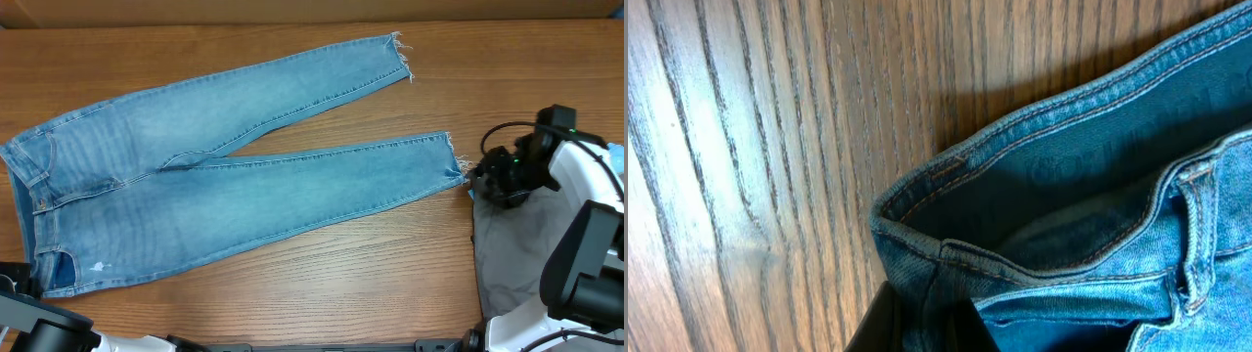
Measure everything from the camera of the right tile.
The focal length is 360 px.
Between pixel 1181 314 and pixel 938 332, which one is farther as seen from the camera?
pixel 1181 314

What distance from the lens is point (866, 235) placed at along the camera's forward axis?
132 millimetres

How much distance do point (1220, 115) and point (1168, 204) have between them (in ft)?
0.116

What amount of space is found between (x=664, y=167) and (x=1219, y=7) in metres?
0.188

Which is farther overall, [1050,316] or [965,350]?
[1050,316]

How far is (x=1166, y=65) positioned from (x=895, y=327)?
0.117 meters

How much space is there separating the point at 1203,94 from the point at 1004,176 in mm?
74

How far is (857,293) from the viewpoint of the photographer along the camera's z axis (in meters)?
0.141

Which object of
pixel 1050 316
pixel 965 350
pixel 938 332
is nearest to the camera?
pixel 965 350

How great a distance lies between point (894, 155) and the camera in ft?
0.399

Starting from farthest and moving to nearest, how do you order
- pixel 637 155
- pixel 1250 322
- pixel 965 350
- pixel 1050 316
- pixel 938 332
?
pixel 1250 322 > pixel 1050 316 > pixel 637 155 > pixel 938 332 > pixel 965 350

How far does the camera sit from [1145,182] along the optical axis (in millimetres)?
131

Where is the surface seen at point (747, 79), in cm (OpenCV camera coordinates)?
(-5.9, -3.0, 10.7)

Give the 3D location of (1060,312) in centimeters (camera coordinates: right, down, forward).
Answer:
(4.7, 5.3, 14.0)

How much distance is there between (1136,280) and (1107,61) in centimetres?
8.4

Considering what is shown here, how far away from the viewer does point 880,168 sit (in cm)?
12.3

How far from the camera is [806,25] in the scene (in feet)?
0.340

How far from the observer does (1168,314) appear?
0.504ft

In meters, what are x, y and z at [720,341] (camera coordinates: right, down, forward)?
(-0.090, 0.068, 0.141)

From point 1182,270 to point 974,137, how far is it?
0.102m

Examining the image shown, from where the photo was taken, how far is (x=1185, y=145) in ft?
0.423

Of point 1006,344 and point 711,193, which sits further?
point 1006,344

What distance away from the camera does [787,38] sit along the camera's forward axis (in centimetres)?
10.4
